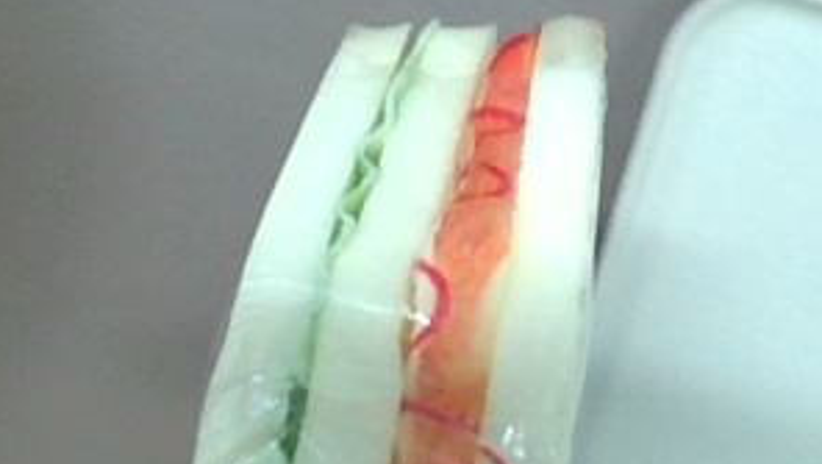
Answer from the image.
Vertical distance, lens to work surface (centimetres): 39.4
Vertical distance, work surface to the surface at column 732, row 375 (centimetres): 0.0
